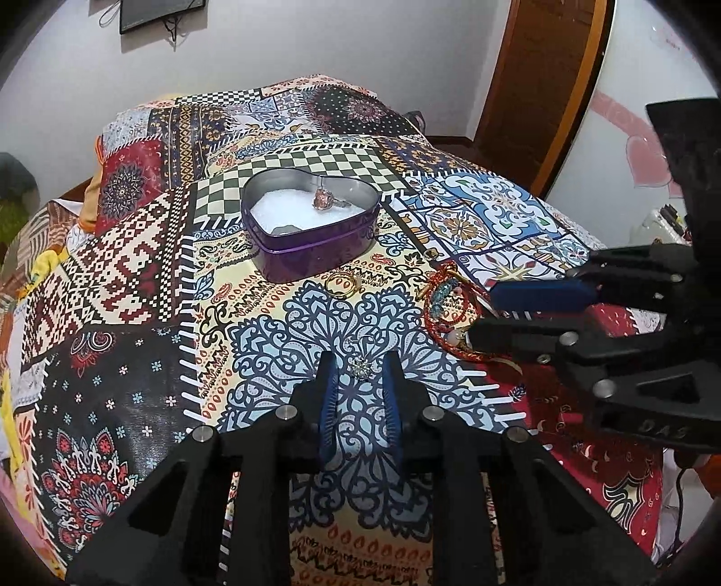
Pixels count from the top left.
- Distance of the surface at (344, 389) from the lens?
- Roughly 11.9 cm from the viewpoint.
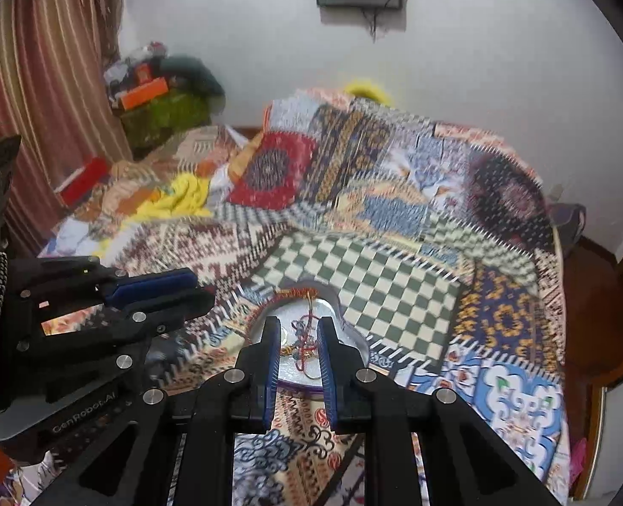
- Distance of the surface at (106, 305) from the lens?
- Roughly 10.8 cm from the viewpoint.
